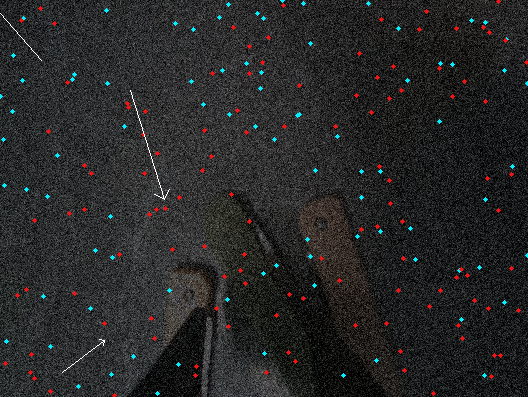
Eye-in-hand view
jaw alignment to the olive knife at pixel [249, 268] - 0.00 m left; 0.01 m up
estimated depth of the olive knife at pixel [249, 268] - 0.11 m
